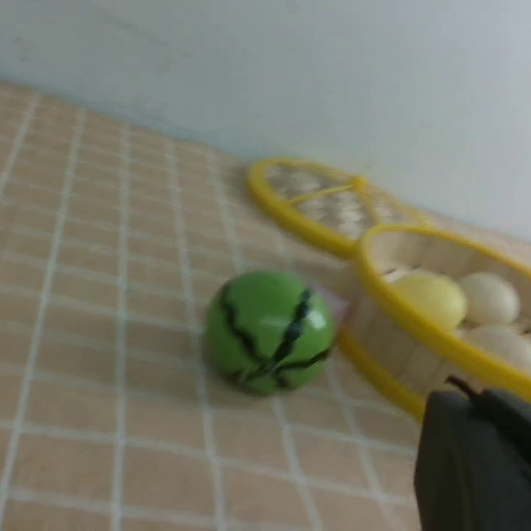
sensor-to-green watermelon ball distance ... 36.2 centimeters
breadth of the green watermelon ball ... 7.5 centimeters
